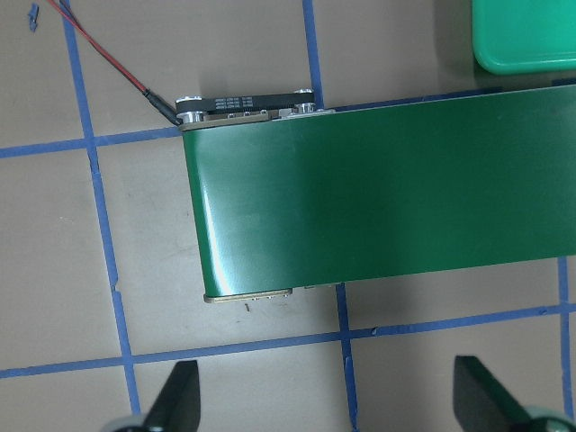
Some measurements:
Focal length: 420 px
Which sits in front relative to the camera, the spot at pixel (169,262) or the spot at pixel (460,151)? the spot at pixel (460,151)
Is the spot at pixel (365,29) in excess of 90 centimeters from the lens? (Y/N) N
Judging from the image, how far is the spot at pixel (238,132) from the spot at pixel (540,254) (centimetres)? 28.8 centimeters
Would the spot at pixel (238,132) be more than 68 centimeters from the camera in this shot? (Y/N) N
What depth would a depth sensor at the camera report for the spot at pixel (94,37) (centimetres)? 41.7 centimeters
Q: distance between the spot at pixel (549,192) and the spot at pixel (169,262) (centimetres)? 37.3 centimeters
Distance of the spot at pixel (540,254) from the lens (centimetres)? 37.3 centimeters
